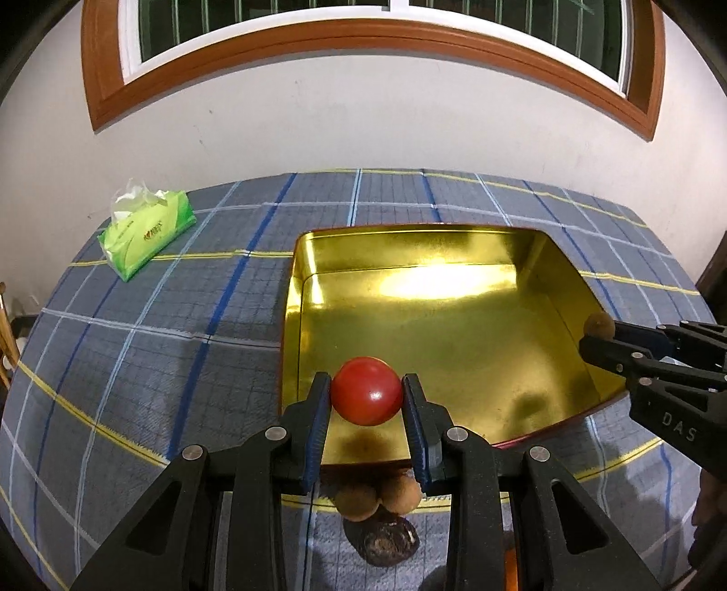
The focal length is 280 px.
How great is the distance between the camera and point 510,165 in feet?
1.693

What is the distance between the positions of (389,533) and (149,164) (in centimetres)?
78.8

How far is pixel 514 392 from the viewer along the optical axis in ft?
0.582

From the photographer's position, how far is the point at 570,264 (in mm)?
198

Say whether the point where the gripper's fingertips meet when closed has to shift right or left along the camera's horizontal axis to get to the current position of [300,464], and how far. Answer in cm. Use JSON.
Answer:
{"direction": "left", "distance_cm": 1.8}

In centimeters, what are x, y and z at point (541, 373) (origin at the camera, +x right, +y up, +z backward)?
(13.9, -5.2, -18.5)

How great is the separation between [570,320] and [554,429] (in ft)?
0.450

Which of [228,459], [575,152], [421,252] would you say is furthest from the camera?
[575,152]

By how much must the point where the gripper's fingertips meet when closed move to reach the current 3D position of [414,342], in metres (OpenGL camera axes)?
(0.037, 0.009, -0.077)

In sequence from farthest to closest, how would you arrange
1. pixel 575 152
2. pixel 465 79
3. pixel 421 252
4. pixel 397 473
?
pixel 575 152
pixel 465 79
pixel 421 252
pixel 397 473

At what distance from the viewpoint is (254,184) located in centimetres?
40.1

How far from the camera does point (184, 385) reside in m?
0.179

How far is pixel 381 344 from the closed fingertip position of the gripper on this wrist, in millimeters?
77

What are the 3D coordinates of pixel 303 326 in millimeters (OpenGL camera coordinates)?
(-49, -15, -216)

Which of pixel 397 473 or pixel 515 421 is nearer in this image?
pixel 397 473

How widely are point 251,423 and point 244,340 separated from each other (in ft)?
0.229

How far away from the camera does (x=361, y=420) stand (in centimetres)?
10.6

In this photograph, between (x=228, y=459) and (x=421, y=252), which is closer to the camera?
(x=228, y=459)

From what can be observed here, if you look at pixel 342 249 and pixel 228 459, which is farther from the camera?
pixel 342 249

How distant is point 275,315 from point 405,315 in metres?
0.108

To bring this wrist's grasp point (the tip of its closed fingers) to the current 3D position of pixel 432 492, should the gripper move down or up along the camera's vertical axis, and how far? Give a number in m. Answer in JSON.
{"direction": "down", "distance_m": 0.018}

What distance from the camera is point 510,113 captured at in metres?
0.427

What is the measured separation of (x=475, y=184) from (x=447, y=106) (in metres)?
0.199

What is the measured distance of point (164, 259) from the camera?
0.283 metres

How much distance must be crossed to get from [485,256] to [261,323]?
0.709ft

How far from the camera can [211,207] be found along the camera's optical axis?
0.359 metres

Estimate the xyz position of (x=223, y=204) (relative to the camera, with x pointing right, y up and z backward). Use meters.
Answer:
(-0.214, 0.155, -0.363)
